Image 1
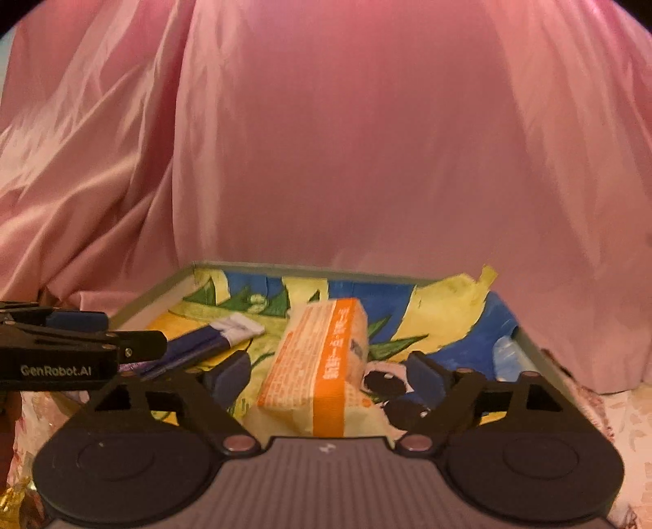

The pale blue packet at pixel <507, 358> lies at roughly 0.20 m from the camera.
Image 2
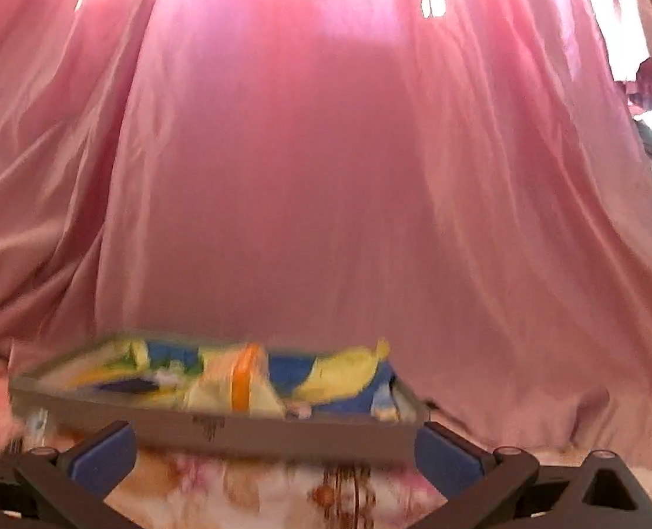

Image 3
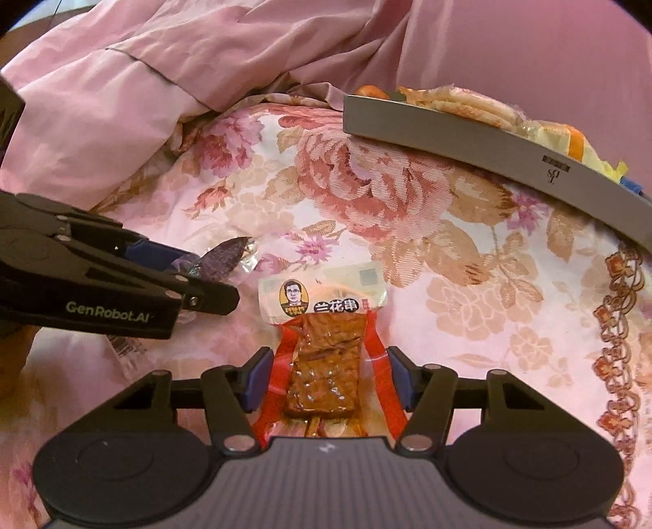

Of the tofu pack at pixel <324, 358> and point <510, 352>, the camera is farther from point <510, 352>.
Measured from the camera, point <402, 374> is 0.10 m away.
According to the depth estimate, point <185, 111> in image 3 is 0.26 m from the camera.
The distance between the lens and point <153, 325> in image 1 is 0.26 m.
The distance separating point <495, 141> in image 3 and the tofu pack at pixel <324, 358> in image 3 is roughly 0.19 m.
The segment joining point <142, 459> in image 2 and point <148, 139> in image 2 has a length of 0.39 m.
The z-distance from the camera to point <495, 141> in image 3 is 0.18 m.
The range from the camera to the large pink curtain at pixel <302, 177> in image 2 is 0.60 m.
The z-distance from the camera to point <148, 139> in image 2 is 0.51 m.
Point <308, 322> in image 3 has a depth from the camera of 0.14 m.
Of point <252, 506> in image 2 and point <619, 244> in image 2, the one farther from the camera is point <619, 244> in image 2.
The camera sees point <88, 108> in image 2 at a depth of 0.58 m.
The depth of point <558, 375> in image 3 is 0.15 m.
